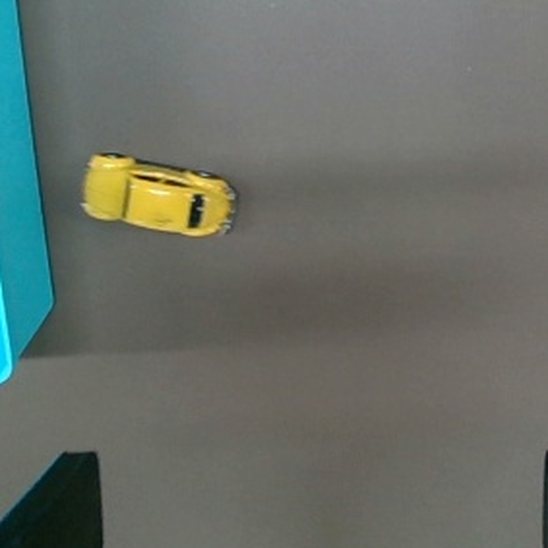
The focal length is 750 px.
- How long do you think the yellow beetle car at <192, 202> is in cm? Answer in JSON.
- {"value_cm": 11.0}
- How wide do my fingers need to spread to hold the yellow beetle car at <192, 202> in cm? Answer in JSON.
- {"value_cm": 4.7}
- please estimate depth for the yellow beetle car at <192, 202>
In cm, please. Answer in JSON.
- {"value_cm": 53.9}
